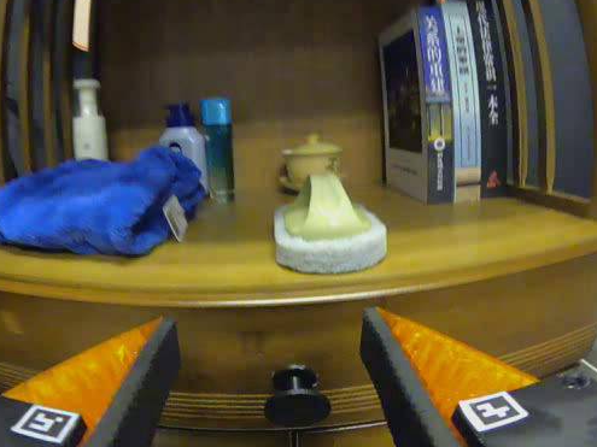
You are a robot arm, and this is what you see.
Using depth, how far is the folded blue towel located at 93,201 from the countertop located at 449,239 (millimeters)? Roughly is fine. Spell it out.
Two hundred eighty-five millimetres.

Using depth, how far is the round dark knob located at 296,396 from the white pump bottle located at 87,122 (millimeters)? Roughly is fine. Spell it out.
Four hundred fifty-six millimetres.

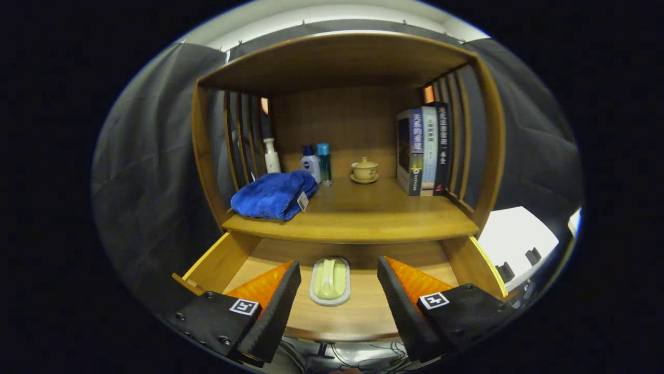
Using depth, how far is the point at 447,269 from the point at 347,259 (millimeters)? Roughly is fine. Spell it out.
Two hundred forty-two millimetres.

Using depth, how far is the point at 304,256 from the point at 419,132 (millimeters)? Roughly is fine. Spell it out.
Four hundred forty-eight millimetres.

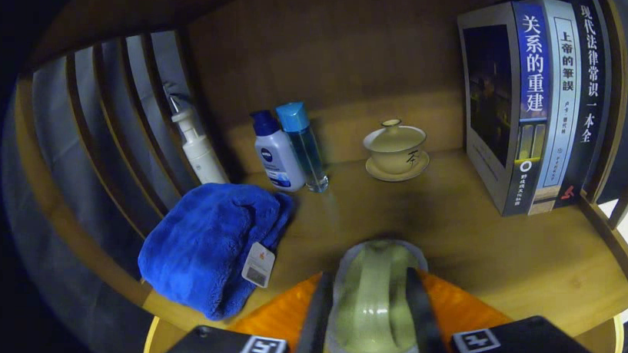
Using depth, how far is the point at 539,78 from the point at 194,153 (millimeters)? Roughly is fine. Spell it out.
Four hundred fifty-four millimetres.

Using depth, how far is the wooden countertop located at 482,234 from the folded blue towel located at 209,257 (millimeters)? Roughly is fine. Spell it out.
Two hundred seventy-six millimetres.

